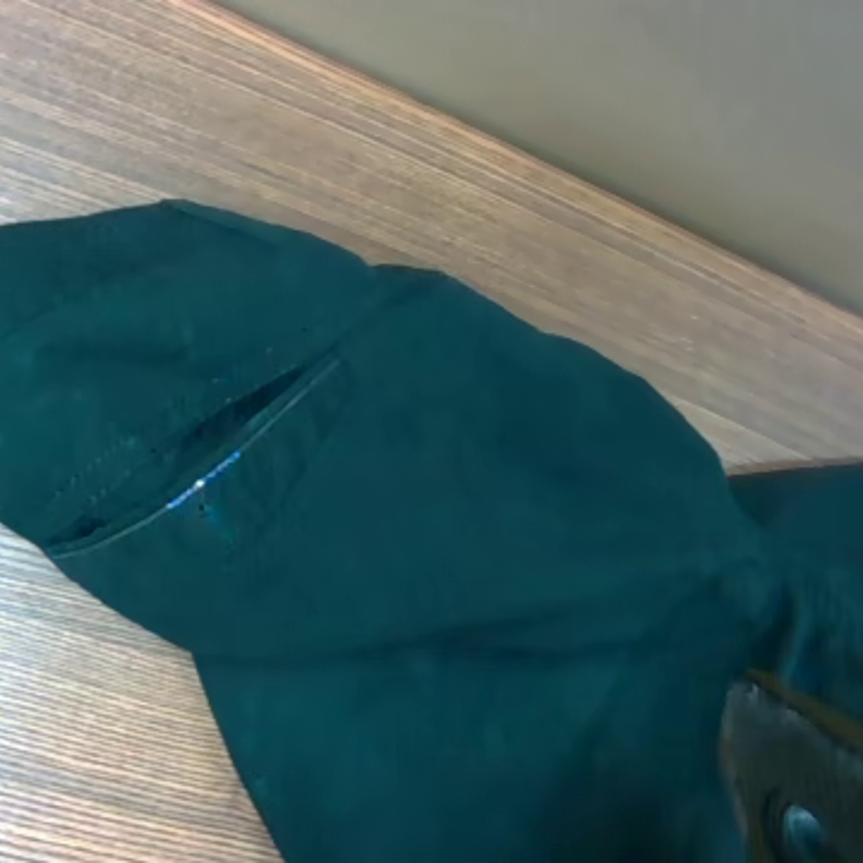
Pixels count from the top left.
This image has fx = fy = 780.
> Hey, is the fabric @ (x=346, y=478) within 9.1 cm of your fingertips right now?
No.
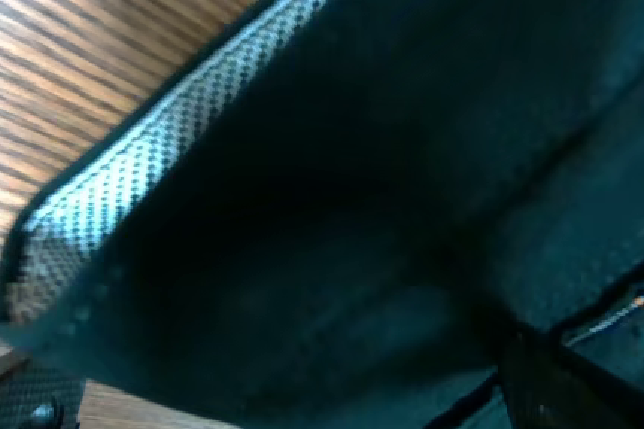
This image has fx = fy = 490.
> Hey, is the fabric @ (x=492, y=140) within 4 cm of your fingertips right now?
No.
